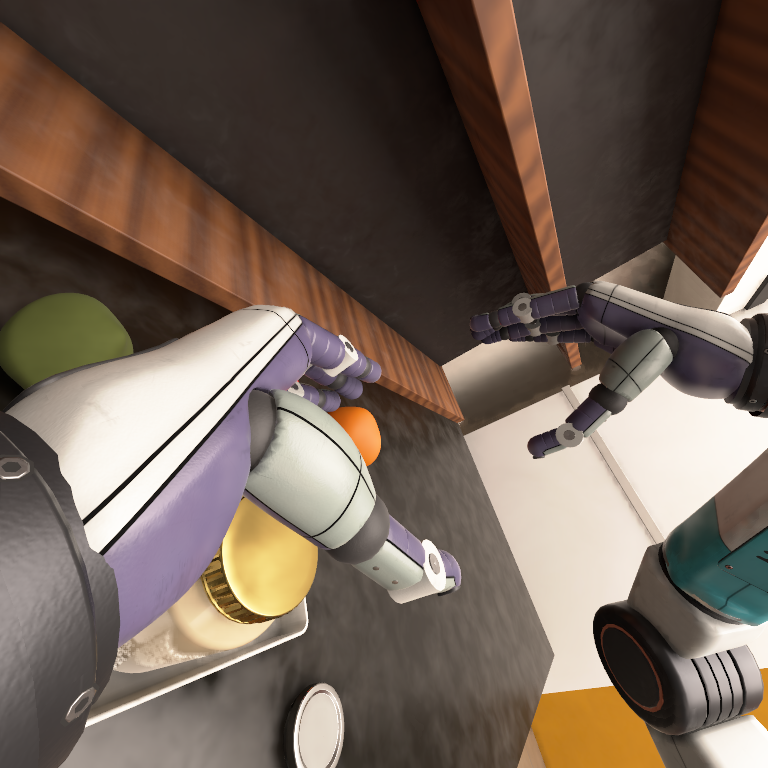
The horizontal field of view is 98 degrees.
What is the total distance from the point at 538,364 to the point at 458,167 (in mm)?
1160

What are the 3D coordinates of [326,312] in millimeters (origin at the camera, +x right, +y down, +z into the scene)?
(-93, -116, 541)

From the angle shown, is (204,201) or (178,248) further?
(204,201)

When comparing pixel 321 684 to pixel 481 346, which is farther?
pixel 481 346

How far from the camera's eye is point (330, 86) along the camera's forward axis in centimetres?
38.0

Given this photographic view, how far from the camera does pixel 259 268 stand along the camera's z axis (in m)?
0.436

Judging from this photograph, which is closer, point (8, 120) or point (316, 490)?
point (316, 490)

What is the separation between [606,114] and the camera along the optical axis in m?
0.495

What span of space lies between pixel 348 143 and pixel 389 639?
0.635 m

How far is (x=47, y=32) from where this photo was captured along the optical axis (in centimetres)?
29.5

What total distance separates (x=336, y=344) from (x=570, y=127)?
0.583 metres

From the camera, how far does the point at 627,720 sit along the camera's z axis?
2235 mm

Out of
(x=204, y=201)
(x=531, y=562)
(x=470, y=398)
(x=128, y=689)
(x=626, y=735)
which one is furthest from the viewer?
(x=626, y=735)

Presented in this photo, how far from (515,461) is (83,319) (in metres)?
1.115

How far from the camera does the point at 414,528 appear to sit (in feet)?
1.945

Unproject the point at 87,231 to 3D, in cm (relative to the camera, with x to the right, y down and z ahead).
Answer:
(-24.4, -12.6, 27.5)

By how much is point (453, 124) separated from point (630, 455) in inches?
37.38

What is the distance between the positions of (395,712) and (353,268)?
63.0 cm

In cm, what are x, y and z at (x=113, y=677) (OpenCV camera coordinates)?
(-16.8, 18.2, 20.7)

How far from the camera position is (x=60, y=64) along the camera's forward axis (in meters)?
0.312

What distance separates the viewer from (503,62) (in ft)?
0.831

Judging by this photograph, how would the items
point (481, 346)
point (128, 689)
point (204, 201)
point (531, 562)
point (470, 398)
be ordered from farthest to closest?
1. point (470, 398)
2. point (481, 346)
3. point (531, 562)
4. point (204, 201)
5. point (128, 689)

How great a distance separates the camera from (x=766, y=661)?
71.6 cm
